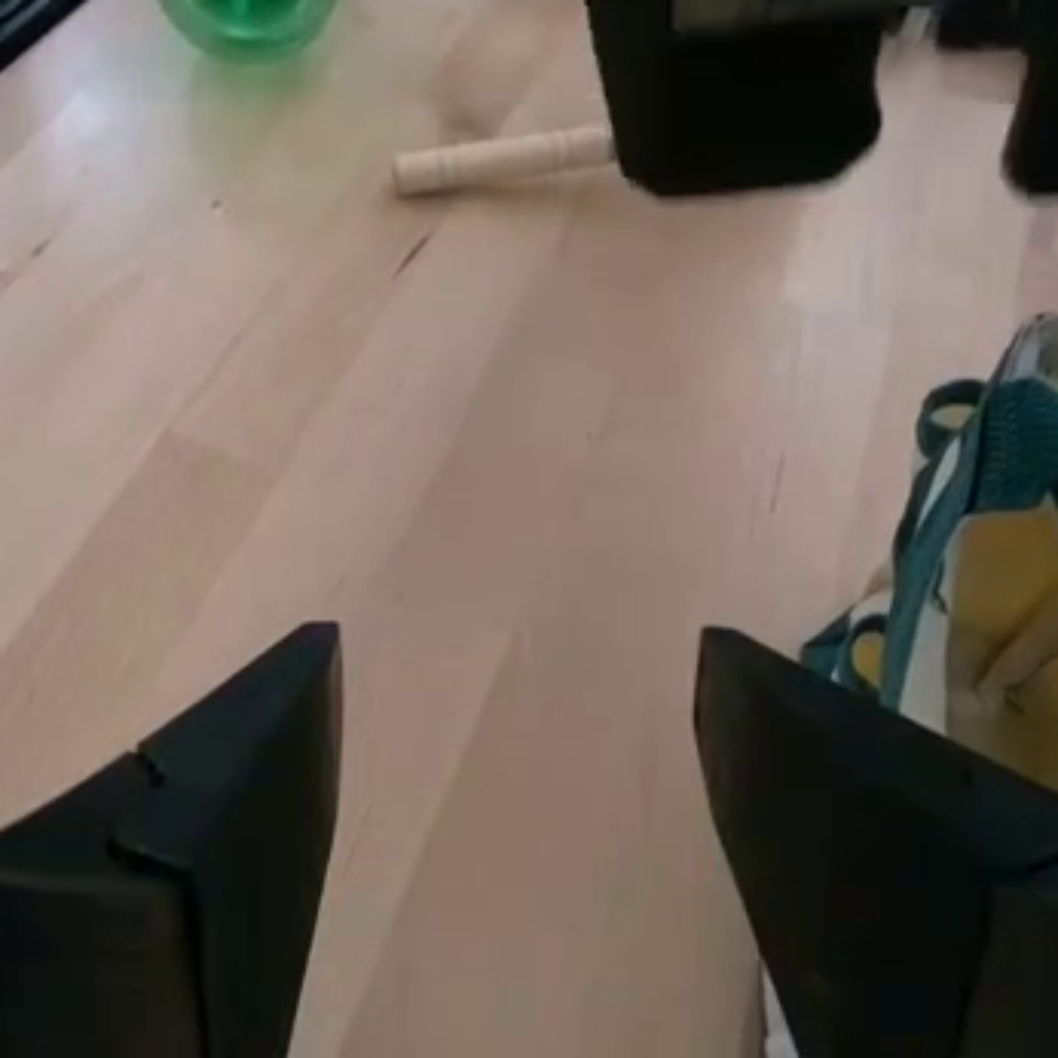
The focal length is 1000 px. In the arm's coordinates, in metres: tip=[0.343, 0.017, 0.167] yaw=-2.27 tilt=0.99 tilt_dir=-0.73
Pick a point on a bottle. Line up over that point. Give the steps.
Bottle: at (246, 4)
Where the gripper would land: (445, 991)
Offset right in the image ≈ -0.092 m
Offset up in the image ≈ 0.405 m
Image right, in the arm's axes = (cos(yaw), sin(yaw)) = (cos(-2.27), sin(-2.27)) = (-0.644, -0.765)
Image up, in the arm's axes = (-sin(yaw), cos(yaw)) = (0.765, -0.644)
Move = offset right · image right + offset up · image up = -0.092 · (-0.644, -0.765) + 0.405 · (0.765, -0.644) = (0.369, -0.190) m
Target = tip + move = (0.343, 0.017) + (0.369, -0.190) = (0.712, -0.173) m
Distance to move = √(0.369² + (-0.190)²) = 0.415 m
Lined up already (within 0.02 m)? 0.415 ≥ 0.02, so no
